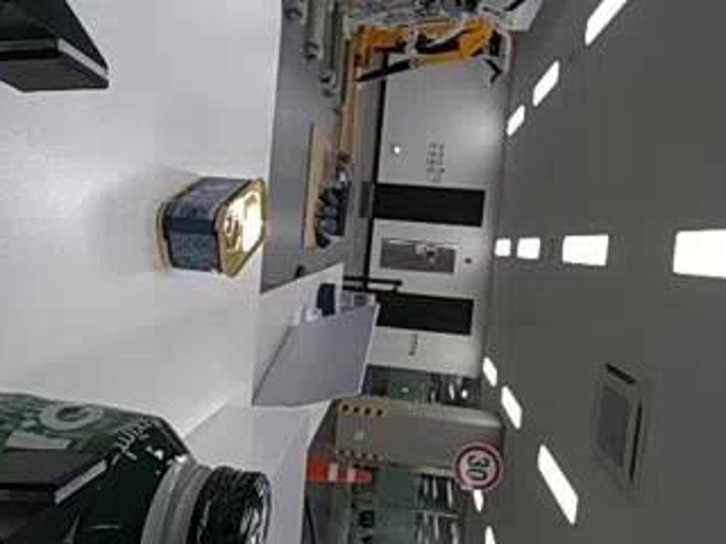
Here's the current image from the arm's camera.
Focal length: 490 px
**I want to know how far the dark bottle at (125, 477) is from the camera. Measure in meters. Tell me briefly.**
In camera coordinates, the dark bottle at (125, 477) has a depth of 0.178 meters.

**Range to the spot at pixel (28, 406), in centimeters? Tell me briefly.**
The spot at pixel (28, 406) is at a depth of 18.7 centimeters.

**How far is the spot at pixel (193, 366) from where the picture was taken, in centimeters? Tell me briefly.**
The range from the camera to the spot at pixel (193, 366) is 42.3 centimeters.

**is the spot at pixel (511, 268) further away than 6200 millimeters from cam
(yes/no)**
Yes

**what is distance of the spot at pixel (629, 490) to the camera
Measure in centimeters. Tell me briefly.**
The spot at pixel (629, 490) lies at roughly 366.6 centimeters from the camera.

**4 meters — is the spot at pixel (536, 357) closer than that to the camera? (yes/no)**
No

